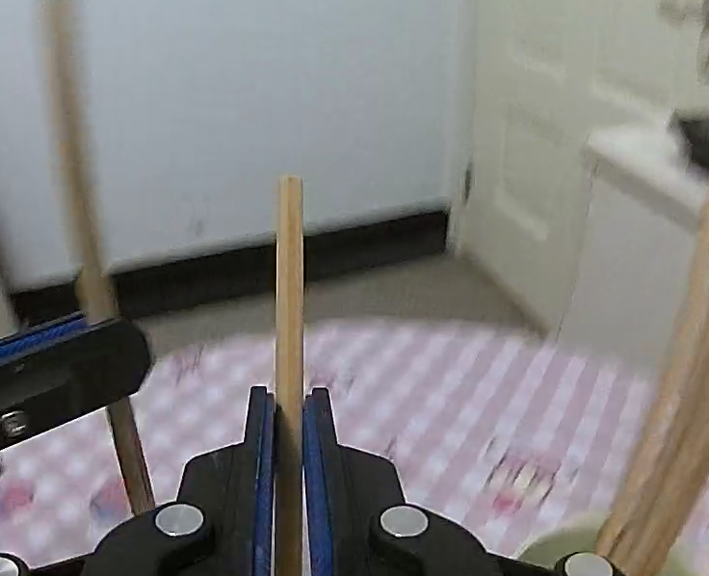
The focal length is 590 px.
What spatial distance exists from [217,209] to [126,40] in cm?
53.0

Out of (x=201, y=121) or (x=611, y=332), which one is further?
(x=201, y=121)

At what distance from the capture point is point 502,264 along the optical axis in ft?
5.470

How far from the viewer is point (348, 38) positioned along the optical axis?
57.26 inches

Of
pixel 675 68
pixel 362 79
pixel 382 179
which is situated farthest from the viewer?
pixel 382 179

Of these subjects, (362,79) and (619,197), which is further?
(362,79)

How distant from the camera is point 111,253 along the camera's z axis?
1554 millimetres

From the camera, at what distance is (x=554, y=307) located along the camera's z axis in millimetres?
1477

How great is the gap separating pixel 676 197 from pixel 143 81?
125.5 cm

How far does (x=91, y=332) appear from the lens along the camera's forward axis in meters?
0.122

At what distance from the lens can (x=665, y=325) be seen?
513 mm

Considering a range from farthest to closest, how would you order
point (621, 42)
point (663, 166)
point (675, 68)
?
point (621, 42), point (675, 68), point (663, 166)

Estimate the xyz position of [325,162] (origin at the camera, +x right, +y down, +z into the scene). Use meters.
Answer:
(-0.079, -0.349, 1.634)

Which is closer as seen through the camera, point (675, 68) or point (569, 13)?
point (675, 68)

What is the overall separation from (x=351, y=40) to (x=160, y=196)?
65.6 cm

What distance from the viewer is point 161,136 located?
56.37 inches

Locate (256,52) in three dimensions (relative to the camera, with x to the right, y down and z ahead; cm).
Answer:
(-23.7, -59.1, 140.0)

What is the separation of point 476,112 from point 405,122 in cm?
20.6

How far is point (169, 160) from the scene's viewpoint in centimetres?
147.6

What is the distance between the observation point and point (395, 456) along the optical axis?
1.075ft

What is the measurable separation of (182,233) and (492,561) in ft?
5.316

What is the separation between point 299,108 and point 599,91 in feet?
2.539

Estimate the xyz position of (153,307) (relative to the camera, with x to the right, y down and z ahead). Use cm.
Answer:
(-56.4, 5.9, 161.7)
